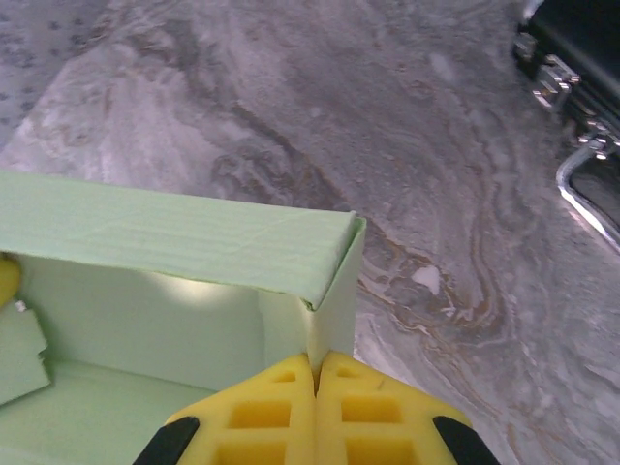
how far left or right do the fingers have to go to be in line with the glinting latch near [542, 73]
15.4 centimeters to the right.
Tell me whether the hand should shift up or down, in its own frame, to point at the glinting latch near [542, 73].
Up.
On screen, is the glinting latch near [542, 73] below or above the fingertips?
Above.
